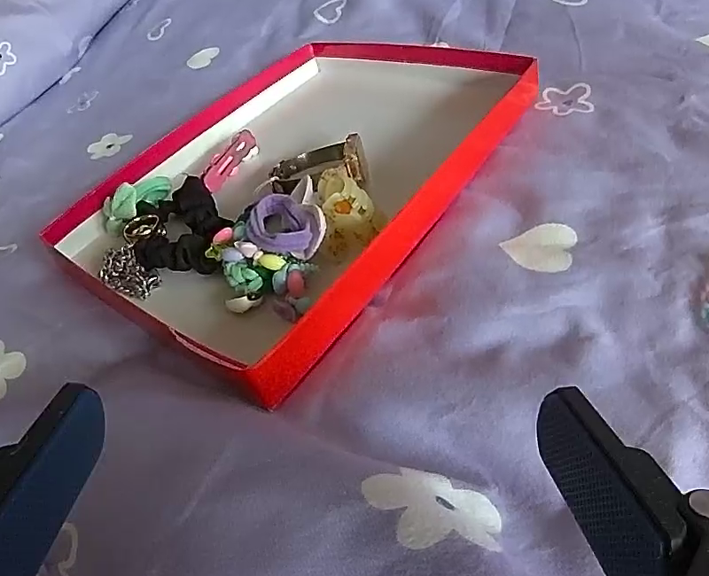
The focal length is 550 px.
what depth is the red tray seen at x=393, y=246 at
24.3 cm.
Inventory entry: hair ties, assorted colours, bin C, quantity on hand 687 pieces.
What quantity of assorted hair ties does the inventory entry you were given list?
The entry lists 687 pieces on hand.
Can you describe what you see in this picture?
A shallow box holding hair accessories and jewellery sits on a purple sheet patterned with flowers and hearts, with the two dark fingers of my gripper at the lower edges.
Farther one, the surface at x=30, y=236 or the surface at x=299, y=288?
That's the surface at x=30, y=236.
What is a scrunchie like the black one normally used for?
It is normally used to tie hair back.
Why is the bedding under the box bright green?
It isn't green; it's purple.
